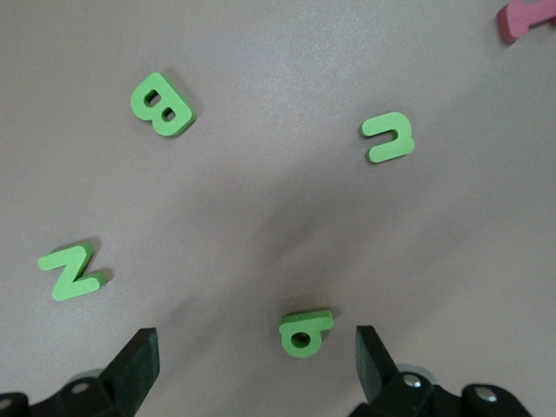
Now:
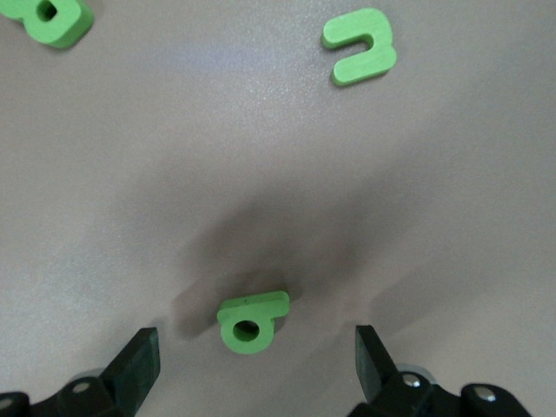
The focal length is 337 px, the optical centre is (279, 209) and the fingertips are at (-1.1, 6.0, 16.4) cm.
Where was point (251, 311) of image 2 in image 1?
[304, 325]
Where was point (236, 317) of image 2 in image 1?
[293, 329]
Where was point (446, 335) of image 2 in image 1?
[451, 345]
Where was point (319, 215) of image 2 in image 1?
[355, 253]
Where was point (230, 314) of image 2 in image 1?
[289, 327]
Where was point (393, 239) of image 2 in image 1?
[413, 272]
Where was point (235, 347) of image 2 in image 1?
[292, 352]
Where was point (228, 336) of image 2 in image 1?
[287, 344]
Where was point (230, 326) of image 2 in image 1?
[289, 336]
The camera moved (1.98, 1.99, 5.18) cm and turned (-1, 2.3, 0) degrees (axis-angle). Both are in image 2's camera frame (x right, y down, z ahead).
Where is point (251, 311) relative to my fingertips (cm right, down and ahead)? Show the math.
Same point in image 1: (304, 325)
Lens distortion: small
Without the rotation = (304, 325) rotated by (1, -2.3, 0) degrees = (290, 318)
Disparity in x = 290 - 251 = 39 px
Pixels from centre = 290 - 279 = 11 px
Depth = (focal length × move right - pixels from centre × move ahead) / disparity = (337 × 1.98 - 11 × 5.18) / 39 = (667.26 - 56.98) / 39 = 610.28 / 39 = 15.6 cm
Right of the camera = (x - centre x) × depth / focal length = (251 - 279) × 15.6 / 337 = -1.3 cm
Down from the camera = (y - centre y) × depth / focal length = (311 - 209) × 15.6 / 337 = 4.7 cm
From the fingertips = (right, down, depth) - fingertips = (-1.3, 4.7, 15.6) - (-1.1, 6.0, 16.4) = (-0.2, -1.3, -0.8) cm
If I closed now, would that point be between the fingertips? maybe
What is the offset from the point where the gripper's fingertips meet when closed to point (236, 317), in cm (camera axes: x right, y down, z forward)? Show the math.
Same point in image 1: (293, 329)
Lens distortion: small
Without the rotation = (293, 329) rotated by (1, -2.3, 0) degrees = (279, 322)
Disparity in x = 279 - 236 = 43 px
Pixels from centre = 279 - 279 = 0 px
Depth = (focal length × move right - pixels from centre × move ahead) / disparity = (337 × 1.98 - 0 × 5.18) / 43 = (667.26 - 0) / 43 = 667.26 / 43 = 15.5 cm
Right of the camera = (x - centre x) × depth / focal length = (236 - 279) × 15.5 / 337 = -2.0 cm
Down from the camera = (y - centre y) × depth / focal length = (317 - 209) × 15.5 / 337 = 5.0 cm
From the fingertips = (right, down, depth) - fingertips = (-2.0, 5.0, 15.5) - (-1.1, 6.0, 16.4) = (-0.9, -1.0, -0.9) cm
If I closed now, would that point be between the fingertips? maybe
